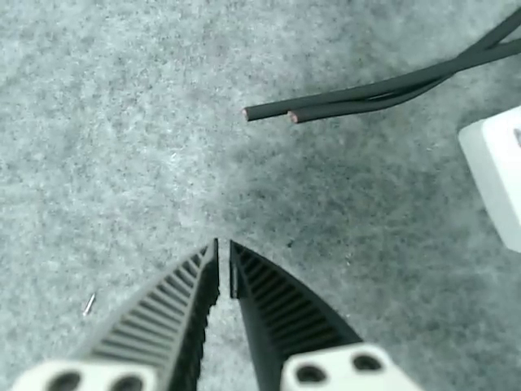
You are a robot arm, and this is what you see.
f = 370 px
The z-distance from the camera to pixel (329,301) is 0.128 metres.
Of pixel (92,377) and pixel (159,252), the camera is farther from pixel (159,252).
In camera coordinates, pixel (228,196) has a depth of 0.128 metres.
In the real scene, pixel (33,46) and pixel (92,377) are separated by 0.120 metres, point to point.
